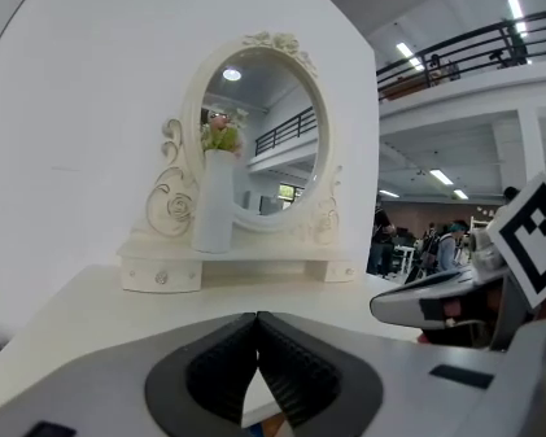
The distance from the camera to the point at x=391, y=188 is 4.719 m.
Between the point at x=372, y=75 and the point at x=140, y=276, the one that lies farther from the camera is the point at x=372, y=75.
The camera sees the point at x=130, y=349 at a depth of 0.059 m.
